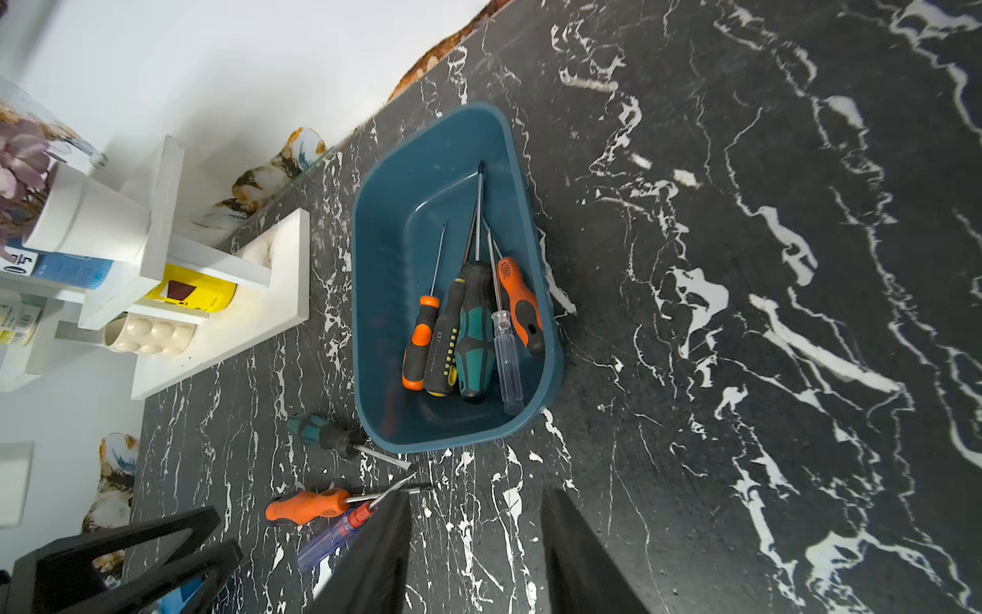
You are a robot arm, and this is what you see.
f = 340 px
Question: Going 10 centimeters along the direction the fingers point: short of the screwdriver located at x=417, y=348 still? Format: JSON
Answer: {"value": true}

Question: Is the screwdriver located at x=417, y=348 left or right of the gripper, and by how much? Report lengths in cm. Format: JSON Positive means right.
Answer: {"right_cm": -5.4}

